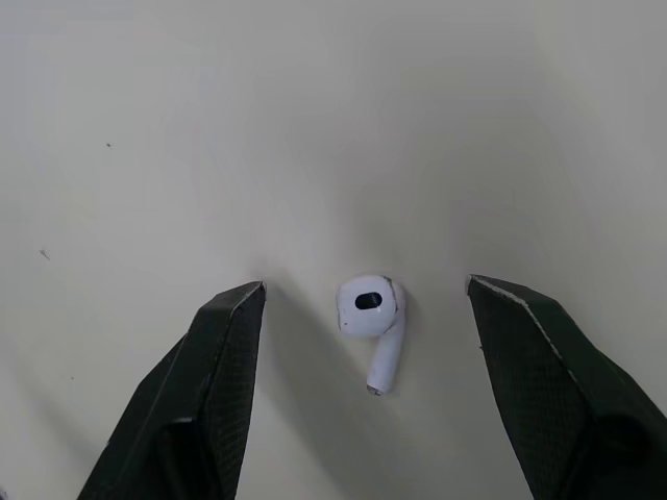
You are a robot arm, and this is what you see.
the loose white earbud seen at (372, 318) distance to camera - 10.0 cm
